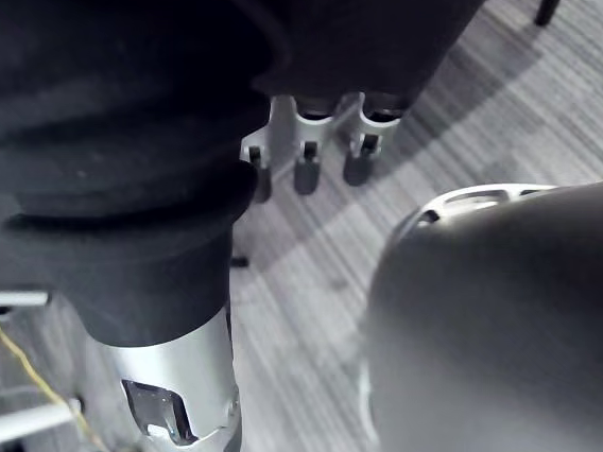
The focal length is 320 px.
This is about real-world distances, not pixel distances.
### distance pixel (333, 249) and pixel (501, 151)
330 millimetres

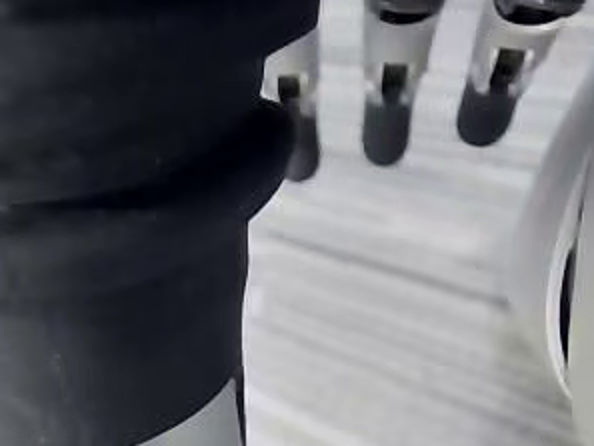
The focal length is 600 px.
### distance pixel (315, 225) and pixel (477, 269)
210 millimetres

